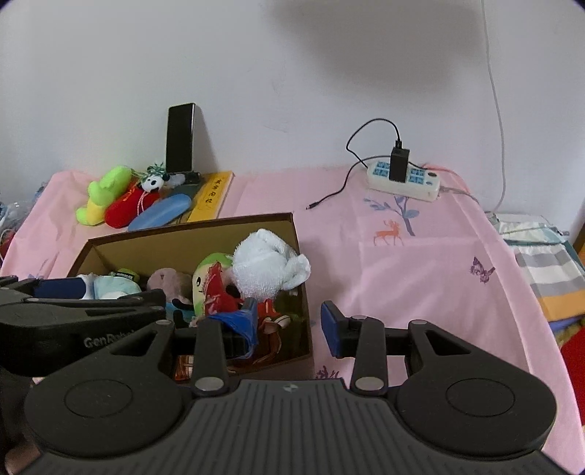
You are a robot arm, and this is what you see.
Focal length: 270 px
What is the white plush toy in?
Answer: It's in the open cardboard box, on top of other toys.
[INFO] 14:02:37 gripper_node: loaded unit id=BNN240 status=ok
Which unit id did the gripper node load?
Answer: It loaded unit id BNN240.
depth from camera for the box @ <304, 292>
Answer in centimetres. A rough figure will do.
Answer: roughly 24 centimetres
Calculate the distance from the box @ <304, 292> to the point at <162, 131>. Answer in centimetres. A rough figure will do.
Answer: roughly 55 centimetres
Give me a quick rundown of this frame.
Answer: A black gripper faces a table with an open cardboard box of soft toys, a few more toys behind it, and a power strip with a black plug towards the back.
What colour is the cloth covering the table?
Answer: The tablecloth is pink.
